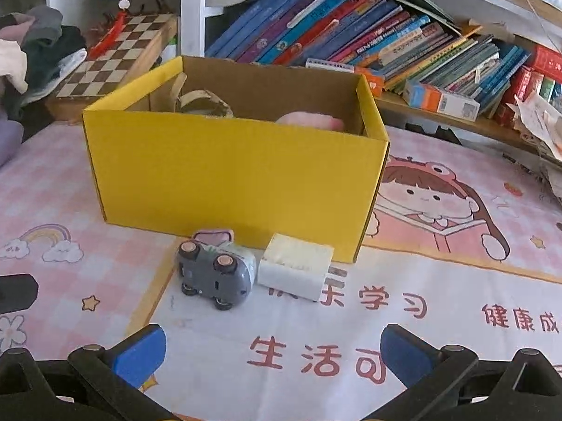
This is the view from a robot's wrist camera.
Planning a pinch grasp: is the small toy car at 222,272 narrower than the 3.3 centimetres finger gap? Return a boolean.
false
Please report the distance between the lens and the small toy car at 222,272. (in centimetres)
approx. 23.4 centimetres
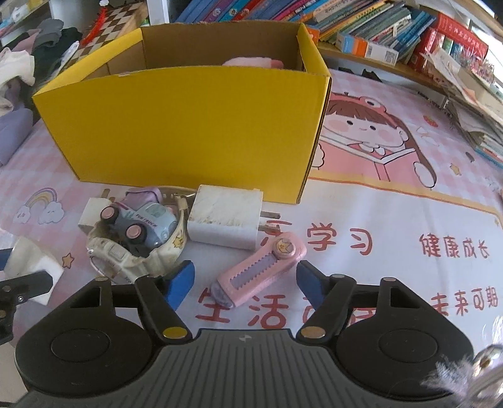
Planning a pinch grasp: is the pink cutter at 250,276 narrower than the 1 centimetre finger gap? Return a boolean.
false
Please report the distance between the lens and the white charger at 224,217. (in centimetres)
approx. 16.5 centimetres
